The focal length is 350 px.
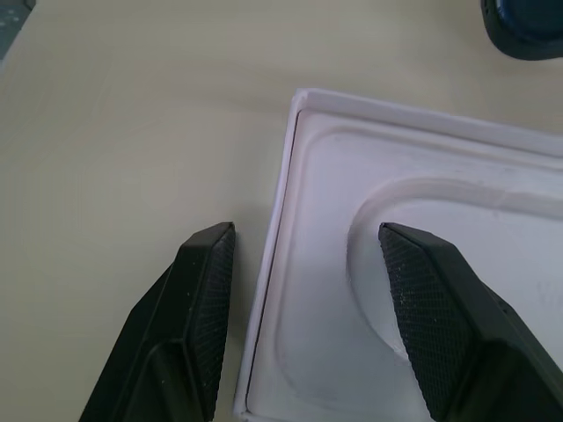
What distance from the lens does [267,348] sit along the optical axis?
3.42 inches

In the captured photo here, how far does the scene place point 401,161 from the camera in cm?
11.3

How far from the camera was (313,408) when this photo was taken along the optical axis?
0.277 feet

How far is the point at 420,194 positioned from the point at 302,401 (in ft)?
0.24

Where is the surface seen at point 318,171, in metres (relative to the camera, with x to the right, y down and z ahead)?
(0.013, -0.012, 0.108)

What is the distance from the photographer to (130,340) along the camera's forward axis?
6.0 centimetres

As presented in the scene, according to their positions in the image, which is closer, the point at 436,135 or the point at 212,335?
the point at 212,335

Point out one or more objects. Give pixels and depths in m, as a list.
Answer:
- box (316, 289): 0.096 m

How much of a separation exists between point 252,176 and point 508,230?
8.6cm

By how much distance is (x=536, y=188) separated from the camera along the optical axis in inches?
4.46

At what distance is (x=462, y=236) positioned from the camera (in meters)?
0.11

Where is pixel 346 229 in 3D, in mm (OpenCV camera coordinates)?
(21, 6, 104)

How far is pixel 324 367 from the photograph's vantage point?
0.09 m

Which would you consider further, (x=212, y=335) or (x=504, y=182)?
(x=504, y=182)

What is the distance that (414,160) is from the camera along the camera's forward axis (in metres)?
0.11

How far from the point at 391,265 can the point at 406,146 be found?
0.05 meters

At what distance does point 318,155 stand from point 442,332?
0.06 meters
